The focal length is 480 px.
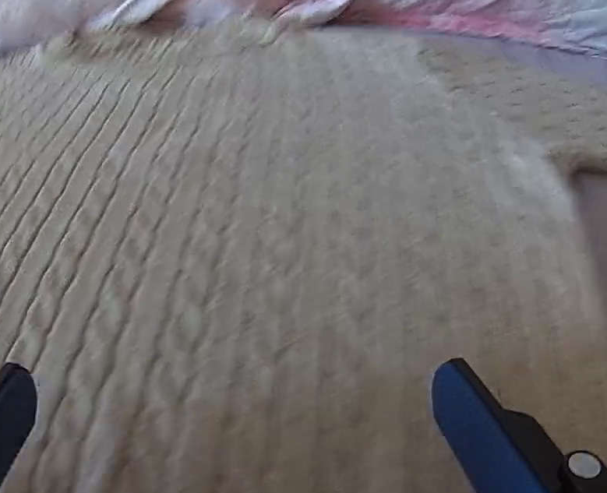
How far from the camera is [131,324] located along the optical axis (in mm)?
154

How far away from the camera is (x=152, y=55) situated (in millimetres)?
350

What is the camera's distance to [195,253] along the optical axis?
0.181 metres

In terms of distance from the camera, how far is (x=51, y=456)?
11.5cm

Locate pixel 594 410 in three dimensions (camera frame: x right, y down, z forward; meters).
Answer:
(0.095, 0.052, 0.128)

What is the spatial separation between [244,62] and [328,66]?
6.1 cm

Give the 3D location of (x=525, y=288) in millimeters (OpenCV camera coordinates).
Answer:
(84, 16, 167)

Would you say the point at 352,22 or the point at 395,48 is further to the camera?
the point at 352,22

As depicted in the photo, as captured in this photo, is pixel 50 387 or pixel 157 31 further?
pixel 157 31

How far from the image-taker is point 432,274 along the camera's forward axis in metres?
0.173

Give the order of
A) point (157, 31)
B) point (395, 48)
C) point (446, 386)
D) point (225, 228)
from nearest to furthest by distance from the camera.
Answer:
point (446, 386)
point (225, 228)
point (395, 48)
point (157, 31)

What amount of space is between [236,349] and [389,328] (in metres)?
0.050

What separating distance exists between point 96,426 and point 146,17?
0.383 metres

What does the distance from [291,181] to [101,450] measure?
14.1cm

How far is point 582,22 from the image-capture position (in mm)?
374

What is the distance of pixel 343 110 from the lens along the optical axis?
10.60 inches

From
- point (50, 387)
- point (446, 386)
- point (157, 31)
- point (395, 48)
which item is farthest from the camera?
point (157, 31)

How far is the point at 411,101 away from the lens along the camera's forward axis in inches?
11.01

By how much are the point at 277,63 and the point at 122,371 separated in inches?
9.93

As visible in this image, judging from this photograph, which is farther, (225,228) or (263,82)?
(263,82)

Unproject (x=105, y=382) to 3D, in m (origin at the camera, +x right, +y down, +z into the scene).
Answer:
(-0.061, 0.043, 0.137)

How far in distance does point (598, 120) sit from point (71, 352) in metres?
0.354

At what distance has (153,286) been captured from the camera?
167 mm
